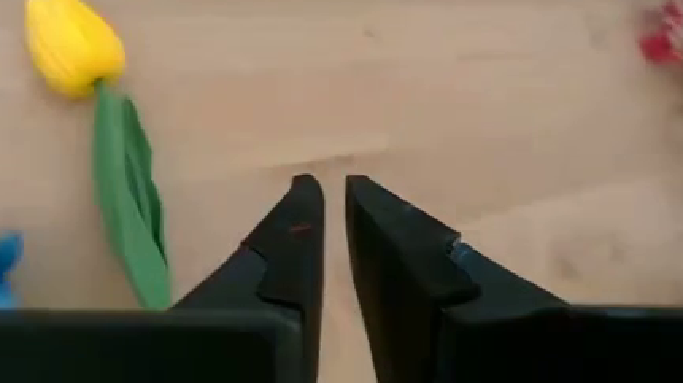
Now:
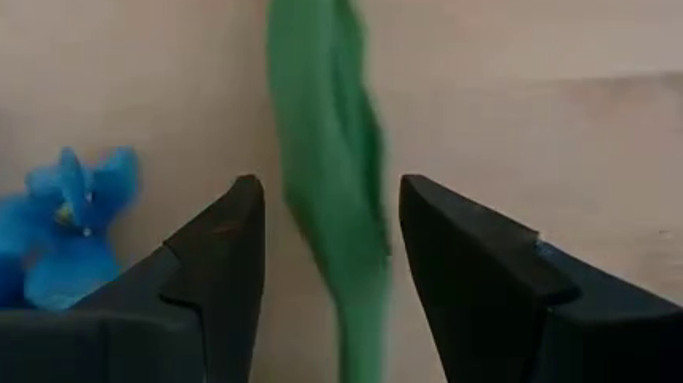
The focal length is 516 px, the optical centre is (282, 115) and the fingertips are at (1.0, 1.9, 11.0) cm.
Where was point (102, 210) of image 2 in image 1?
[0, 266]
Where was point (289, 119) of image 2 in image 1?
[107, 205]
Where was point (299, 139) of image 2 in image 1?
[113, 217]
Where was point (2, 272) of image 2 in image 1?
out of view
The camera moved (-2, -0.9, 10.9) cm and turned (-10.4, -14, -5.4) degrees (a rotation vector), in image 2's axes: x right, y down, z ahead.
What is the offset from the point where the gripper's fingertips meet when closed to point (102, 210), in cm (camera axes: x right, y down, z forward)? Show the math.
Same point in image 1: (0, 266)
Lens distortion: small
Without the rotation = (0, 266) rotated by (10.4, 14, 5.4) degrees = (146, 141)
Parallax in y = 141 - 210 = -69 px
Pixels from centre = 141 - 115 = 26 px
Depth = (focal length · move down - pixels from centre · move ahead) / parallax = (516 · (-0.9) - 26 · 10.9) / (-69) = (-464.4 - 283.4) / (-69) = -747.8 / (-69) = 10.8 cm
Right of the camera = (x - centre x) · depth / focal length = (102 - 282) · 10.8 / 516 = -3.8 cm
Down from the camera = (y - centre y) · depth / focal length = (210 - 115) · 10.8 / 516 = 2.0 cm
From the fingertips = (right, down, depth) - fingertips = (-3.8, 2.0, 10.8) - (1.0, 1.9, 11.0) = (-4.8, 0.1, -0.2) cm
Is that point where the fingertips would close? maybe
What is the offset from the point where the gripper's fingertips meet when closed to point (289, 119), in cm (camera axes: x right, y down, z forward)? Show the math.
Same point in image 1: (107, 205)
Lens distortion: small
Without the rotation = (107, 205) rotated by (10.4, 14, 5.4) degrees = (238, 98)
Parallax in x = 238 - 289 = -51 px
Pixels from centre = 238 - 282 = -44 px
Depth = (focal length · move right - pixels from centre · move ahead) / parallax = (516 · (-2) - (-44) · 10.9) / (-51) = (-1032 - (-479.6)) / (-51) = -552.4 / (-51) = 10.8 cm
Right of the camera = (x - centre x) · depth / focal length = (289 - 282) · 10.8 / 516 = 0.1 cm
Down from the camera = (y - centre y) · depth / focal length = (119 - 115) · 10.8 / 516 = 0.1 cm
From the fingertips = (right, down, depth) - fingertips = (0.1, 0.1, 10.8) - (1.0, 1.9, 11.0) = (-0.9, -1.8, -0.2) cm
Is that point where the fingertips would close? maybe
